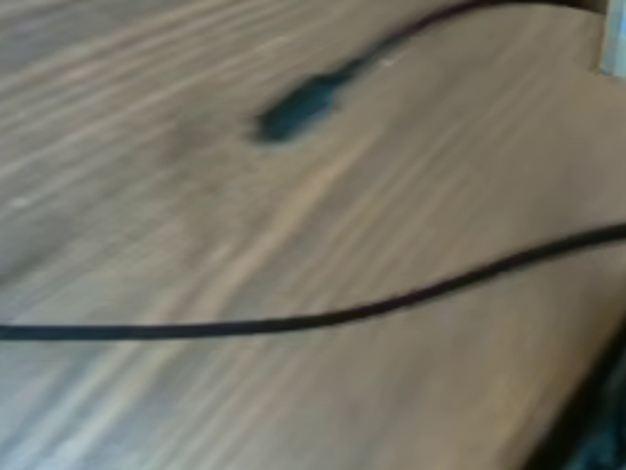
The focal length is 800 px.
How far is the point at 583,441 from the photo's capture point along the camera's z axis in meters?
0.411

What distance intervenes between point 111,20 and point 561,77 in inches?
10.00

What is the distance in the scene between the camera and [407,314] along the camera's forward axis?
34.9 centimetres

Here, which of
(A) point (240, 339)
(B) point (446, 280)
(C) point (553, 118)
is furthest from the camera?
(C) point (553, 118)

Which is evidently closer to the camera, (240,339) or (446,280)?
(240,339)

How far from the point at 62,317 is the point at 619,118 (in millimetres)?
350

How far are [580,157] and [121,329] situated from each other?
28.2cm

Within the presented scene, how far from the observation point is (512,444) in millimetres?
403

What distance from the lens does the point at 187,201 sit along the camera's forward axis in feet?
0.916

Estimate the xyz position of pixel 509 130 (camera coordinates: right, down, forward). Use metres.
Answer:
(0.100, -0.053, 0.393)

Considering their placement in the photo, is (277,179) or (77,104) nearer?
(77,104)

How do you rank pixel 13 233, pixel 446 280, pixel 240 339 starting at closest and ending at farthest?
pixel 13 233
pixel 240 339
pixel 446 280

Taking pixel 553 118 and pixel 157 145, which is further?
pixel 553 118

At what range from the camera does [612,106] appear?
460 mm

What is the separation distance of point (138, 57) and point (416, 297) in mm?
156

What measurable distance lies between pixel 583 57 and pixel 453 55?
11.7cm

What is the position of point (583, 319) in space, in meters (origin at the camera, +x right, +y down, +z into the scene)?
(0.157, 0.050, 0.445)

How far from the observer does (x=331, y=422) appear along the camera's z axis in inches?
12.71

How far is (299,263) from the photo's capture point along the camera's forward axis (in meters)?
0.310

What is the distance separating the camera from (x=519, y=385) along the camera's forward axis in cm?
40.5

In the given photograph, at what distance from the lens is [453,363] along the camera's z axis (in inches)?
14.58

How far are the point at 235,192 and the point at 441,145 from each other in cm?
11.2

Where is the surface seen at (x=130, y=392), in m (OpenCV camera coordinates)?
(-0.055, 0.050, 0.269)
